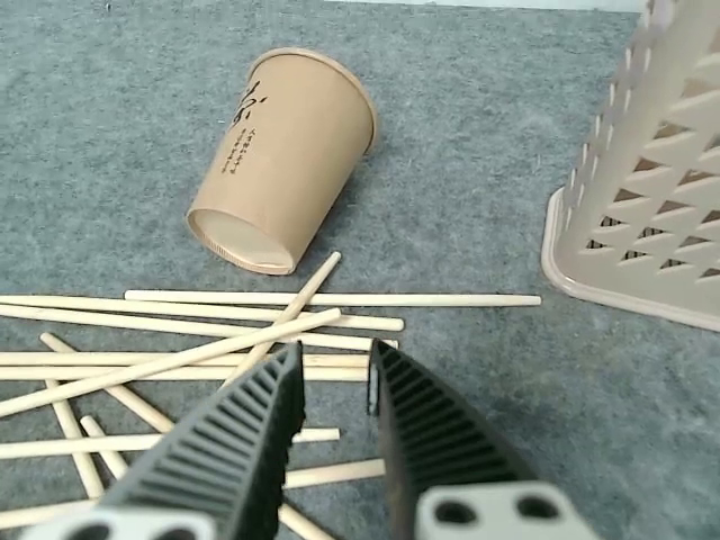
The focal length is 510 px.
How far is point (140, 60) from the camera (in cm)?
33.9
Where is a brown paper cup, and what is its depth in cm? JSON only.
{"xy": [304, 126], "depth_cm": 21.3}
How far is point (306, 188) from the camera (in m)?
0.213
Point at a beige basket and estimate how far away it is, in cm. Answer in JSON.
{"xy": [631, 242], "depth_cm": 18.9}
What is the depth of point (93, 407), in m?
0.208
